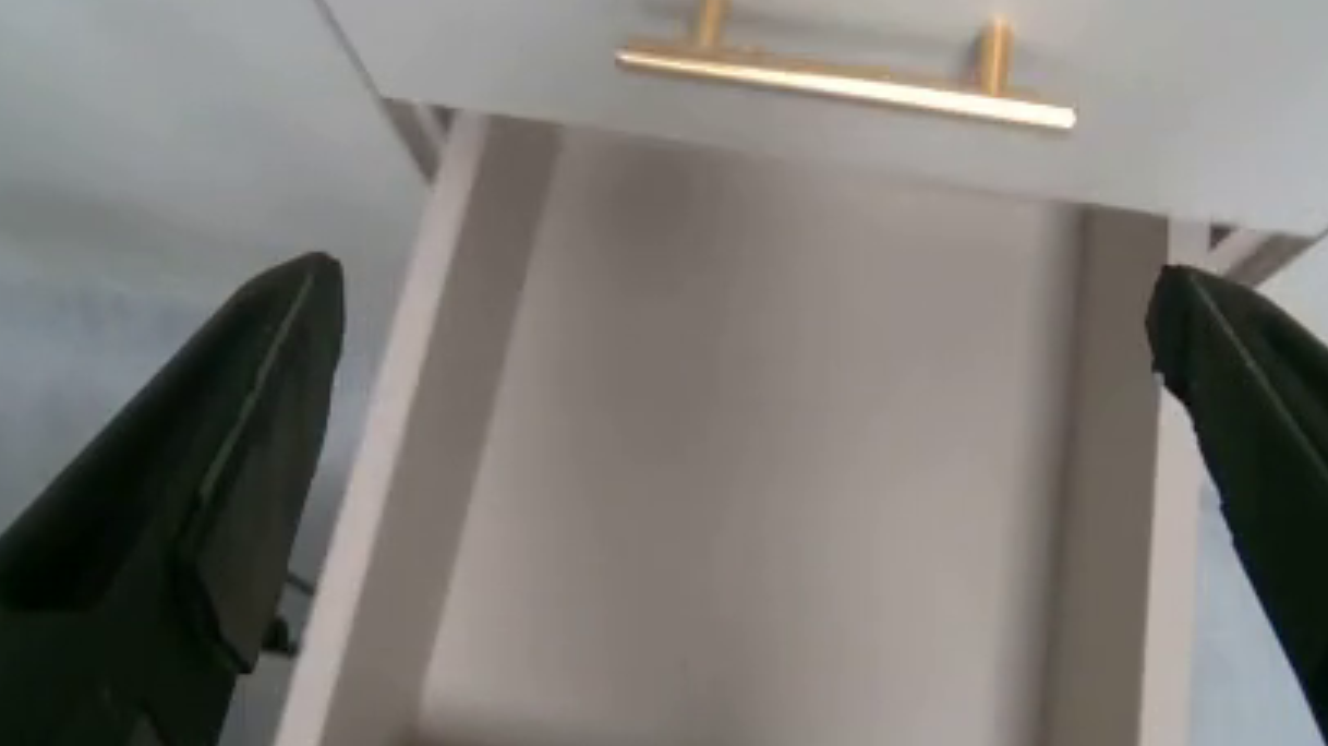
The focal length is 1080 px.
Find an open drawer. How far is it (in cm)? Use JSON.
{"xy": [760, 485], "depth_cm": 59.5}
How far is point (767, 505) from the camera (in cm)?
59.2
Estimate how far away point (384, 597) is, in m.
0.486
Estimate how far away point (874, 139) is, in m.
0.354
